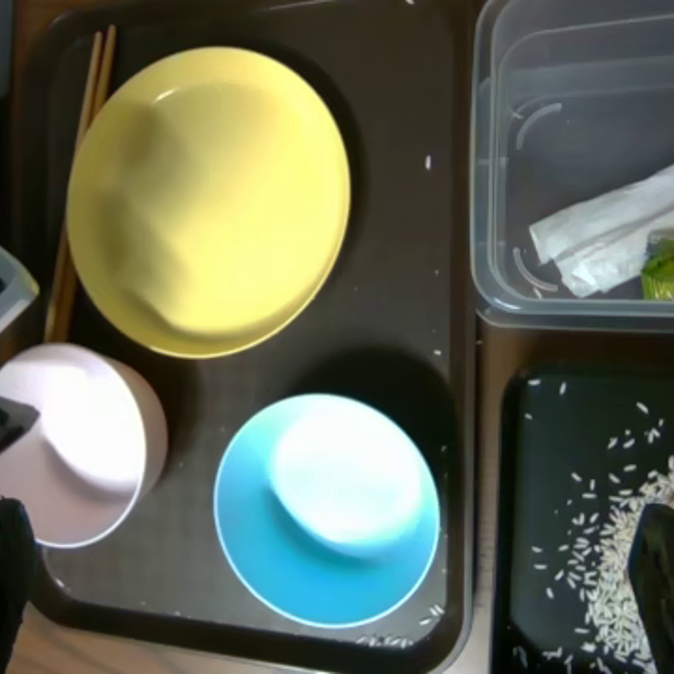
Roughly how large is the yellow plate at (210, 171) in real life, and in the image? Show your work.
Real size: about 19.0 cm
Edges: (208, 49), (208, 356)
Size in pixels = 356 - 49 = 307 px
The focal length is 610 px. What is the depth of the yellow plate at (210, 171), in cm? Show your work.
Distance from the camera = focal length * real size / size in pixels = 610 * 19.0 / 307 = 37.8 cm
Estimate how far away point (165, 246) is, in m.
0.387
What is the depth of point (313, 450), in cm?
35.7
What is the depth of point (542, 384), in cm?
32.7
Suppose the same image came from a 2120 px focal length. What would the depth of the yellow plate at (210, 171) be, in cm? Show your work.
Distance from the camera = focal length * real size / size in pixels = 2120 * 19.0 / 307 = 131.2 cm
